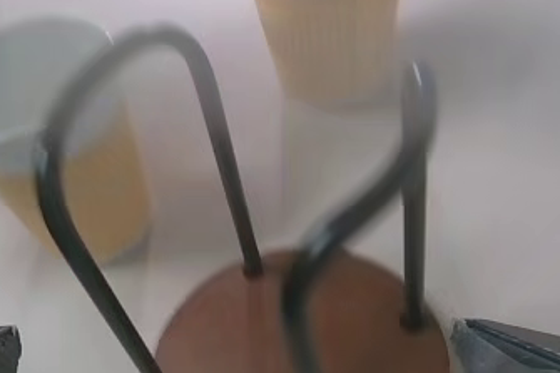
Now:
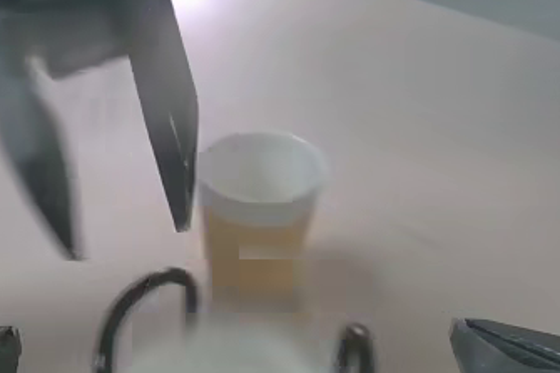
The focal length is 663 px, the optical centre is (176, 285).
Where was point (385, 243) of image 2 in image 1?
[518, 0]
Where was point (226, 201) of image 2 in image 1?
out of view
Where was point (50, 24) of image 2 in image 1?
out of view
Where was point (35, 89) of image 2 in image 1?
out of view
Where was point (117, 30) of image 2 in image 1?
out of view
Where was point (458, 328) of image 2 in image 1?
on the gripper
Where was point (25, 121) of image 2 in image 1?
out of view
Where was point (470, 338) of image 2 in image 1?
on the gripper
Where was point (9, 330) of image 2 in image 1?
on the gripper
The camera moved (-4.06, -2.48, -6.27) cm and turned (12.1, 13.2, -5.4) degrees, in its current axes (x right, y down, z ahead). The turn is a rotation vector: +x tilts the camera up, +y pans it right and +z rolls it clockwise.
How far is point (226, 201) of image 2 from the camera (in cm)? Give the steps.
In image 1: out of view, so can't triangulate
Depth by eye: about 33.5 cm
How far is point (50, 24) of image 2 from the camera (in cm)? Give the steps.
In image 1: out of view, so can't triangulate
Depth by eye: about 20.2 cm
